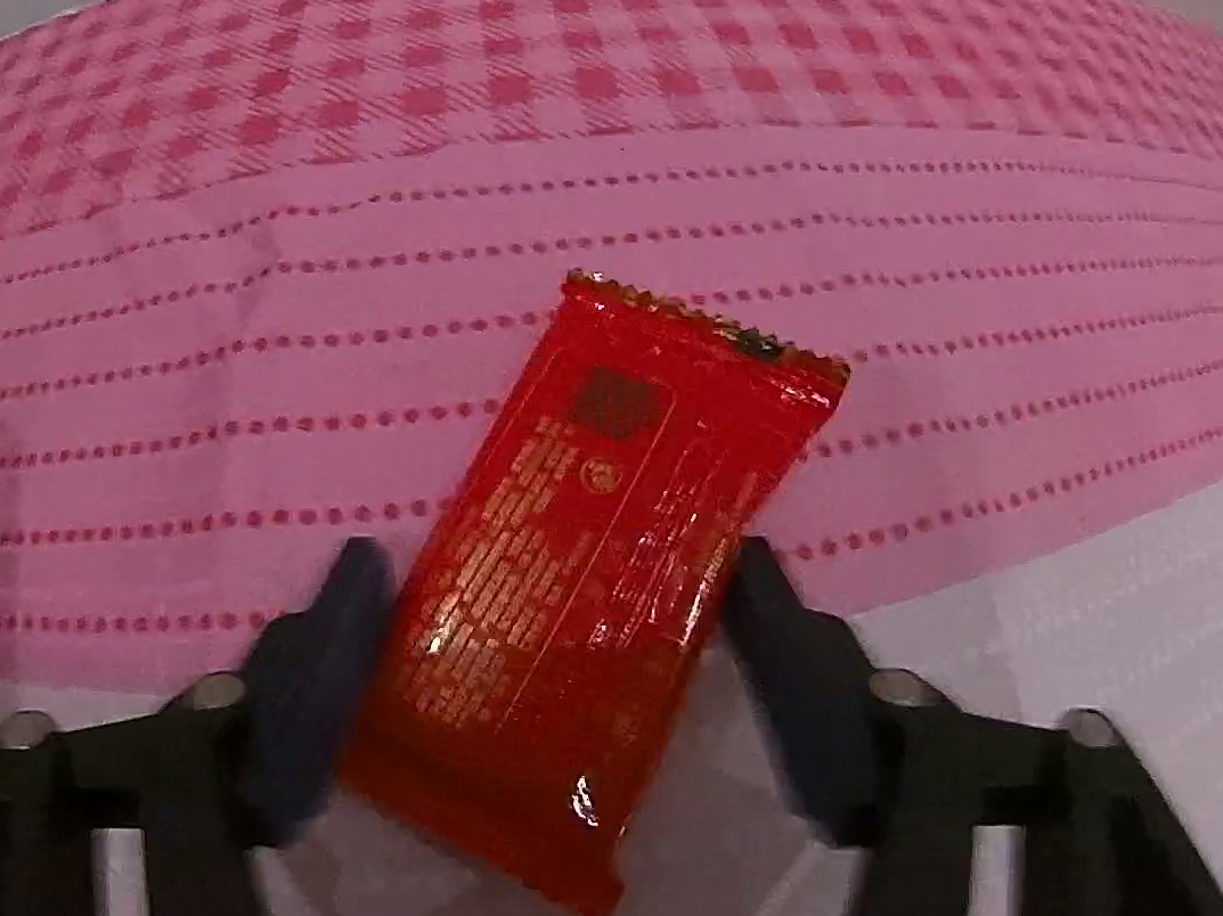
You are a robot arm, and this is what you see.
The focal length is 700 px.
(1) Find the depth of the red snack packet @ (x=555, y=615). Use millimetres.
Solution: 105 millimetres
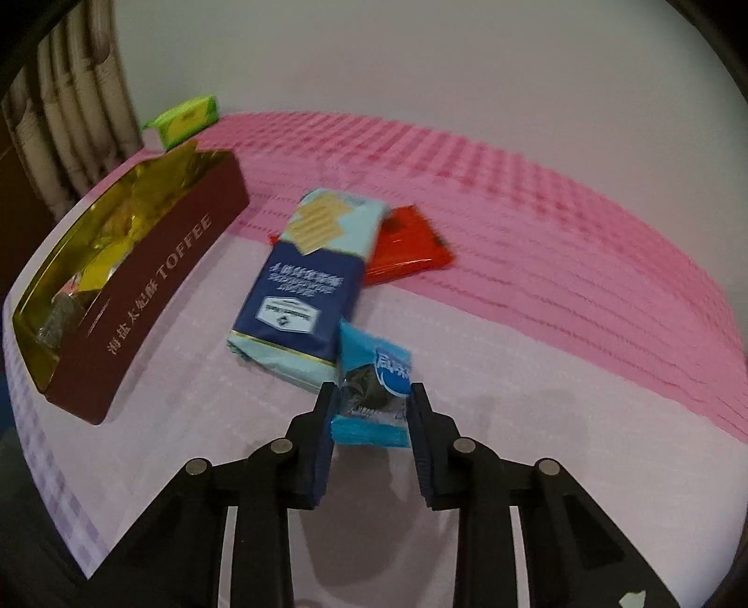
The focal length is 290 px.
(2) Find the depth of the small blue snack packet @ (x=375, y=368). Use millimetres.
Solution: 113 millimetres
